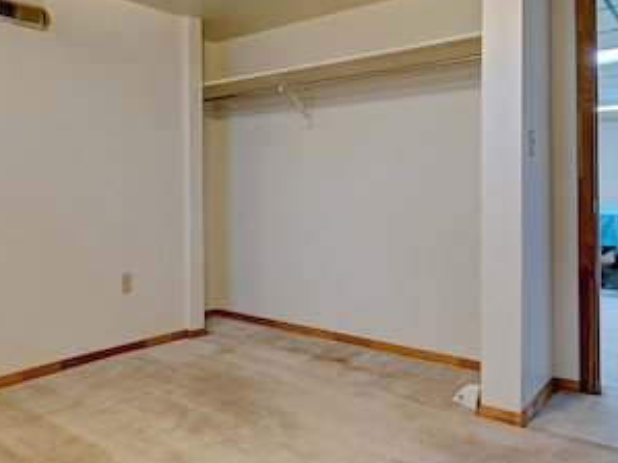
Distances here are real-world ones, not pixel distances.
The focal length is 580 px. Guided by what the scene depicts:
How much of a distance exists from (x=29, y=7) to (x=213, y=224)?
215 centimetres

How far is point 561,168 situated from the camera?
314 centimetres

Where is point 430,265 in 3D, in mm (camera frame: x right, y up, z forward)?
(665, -184, 3623)

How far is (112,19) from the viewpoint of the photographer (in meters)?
3.24

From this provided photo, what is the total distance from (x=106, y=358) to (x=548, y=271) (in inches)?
94.3

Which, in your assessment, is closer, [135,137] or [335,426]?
[335,426]

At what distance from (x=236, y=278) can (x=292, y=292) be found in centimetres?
51

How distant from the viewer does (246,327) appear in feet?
13.8

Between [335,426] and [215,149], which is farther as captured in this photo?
[215,149]

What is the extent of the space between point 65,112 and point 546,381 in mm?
2824

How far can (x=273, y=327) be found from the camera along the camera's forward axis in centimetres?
420

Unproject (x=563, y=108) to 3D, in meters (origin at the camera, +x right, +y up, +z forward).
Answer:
(1.20, 0.62, 3.12)

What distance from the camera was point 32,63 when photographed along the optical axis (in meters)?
2.80

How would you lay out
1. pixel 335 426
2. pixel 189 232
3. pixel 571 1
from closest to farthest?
pixel 335 426, pixel 571 1, pixel 189 232

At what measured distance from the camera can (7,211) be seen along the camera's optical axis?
2.73 meters

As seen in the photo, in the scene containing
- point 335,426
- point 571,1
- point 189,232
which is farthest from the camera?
point 189,232

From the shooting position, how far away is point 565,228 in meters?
3.17

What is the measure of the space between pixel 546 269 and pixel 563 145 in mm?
613

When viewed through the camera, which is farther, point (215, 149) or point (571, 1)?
point (215, 149)

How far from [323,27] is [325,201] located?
1.17 m

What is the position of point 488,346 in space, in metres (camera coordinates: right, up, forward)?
(0.75, -0.49, 2.81)

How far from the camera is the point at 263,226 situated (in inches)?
167

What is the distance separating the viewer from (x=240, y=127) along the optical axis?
428 centimetres
